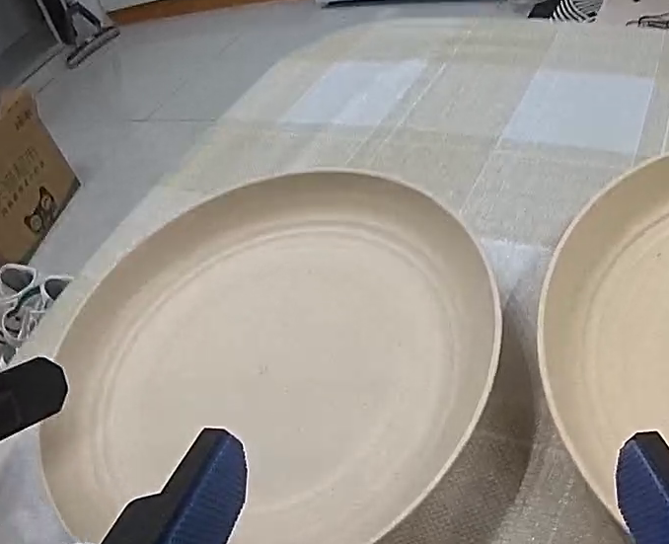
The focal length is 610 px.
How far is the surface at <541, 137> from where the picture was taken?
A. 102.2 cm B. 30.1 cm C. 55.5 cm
B
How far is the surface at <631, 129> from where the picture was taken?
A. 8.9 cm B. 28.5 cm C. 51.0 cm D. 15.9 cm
B
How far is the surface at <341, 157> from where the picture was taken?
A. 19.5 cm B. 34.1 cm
B
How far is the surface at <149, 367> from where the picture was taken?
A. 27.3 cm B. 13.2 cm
A
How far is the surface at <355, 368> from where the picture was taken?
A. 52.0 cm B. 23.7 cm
B
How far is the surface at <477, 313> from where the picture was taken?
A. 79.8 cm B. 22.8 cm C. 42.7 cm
B
